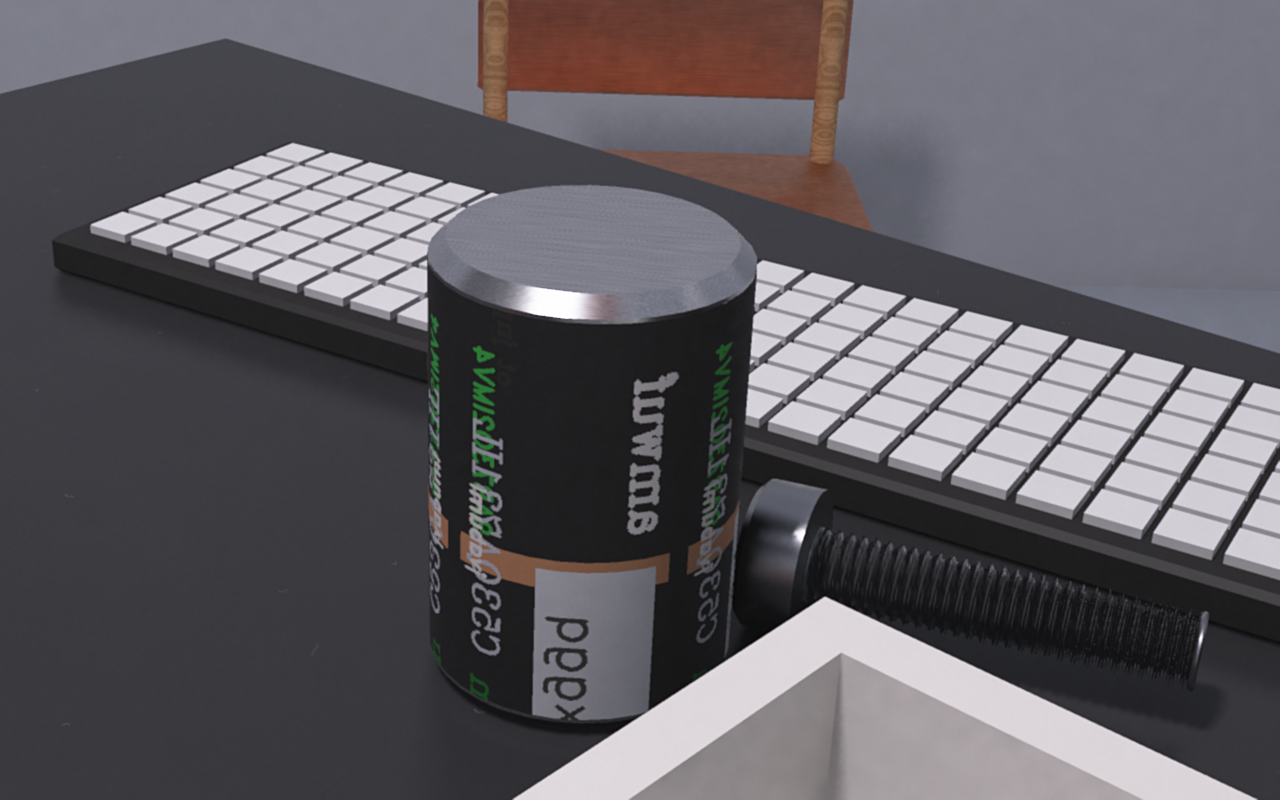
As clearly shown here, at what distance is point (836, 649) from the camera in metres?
0.341

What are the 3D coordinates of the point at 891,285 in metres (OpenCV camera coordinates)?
(0.092, -0.042, 0.692)

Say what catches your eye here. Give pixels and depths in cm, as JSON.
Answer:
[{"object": "bolt", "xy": [939, 591], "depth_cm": 45.8}]

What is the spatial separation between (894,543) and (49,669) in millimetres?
225

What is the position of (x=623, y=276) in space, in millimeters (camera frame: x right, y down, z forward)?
(-4, -26, 403)

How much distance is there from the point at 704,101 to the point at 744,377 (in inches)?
100.72

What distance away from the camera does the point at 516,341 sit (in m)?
0.397

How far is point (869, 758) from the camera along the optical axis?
344 mm

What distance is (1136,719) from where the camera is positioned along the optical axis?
0.455 meters

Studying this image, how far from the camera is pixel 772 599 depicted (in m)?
0.462

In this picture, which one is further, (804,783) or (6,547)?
(6,547)

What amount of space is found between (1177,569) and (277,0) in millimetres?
2532

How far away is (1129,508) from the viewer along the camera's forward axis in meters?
0.513

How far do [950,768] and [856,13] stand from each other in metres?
2.654

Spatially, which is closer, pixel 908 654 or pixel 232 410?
pixel 908 654

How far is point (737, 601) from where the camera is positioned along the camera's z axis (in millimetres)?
466

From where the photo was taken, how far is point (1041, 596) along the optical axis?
0.452 meters

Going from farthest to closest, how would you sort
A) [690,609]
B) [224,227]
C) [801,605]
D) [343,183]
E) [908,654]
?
[343,183] → [224,227] → [801,605] → [690,609] → [908,654]
